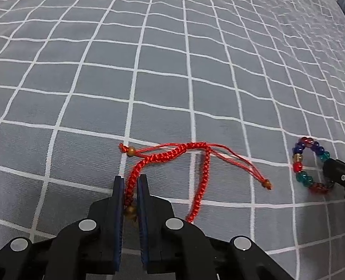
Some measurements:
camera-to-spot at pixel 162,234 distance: 7.2 cm.
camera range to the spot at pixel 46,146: 13.2 cm.
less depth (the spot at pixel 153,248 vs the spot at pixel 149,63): The spot at pixel 153,248.
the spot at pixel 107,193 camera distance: 13.0 cm.
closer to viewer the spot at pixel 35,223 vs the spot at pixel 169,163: The spot at pixel 35,223.
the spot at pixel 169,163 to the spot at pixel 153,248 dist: 8.8 cm.
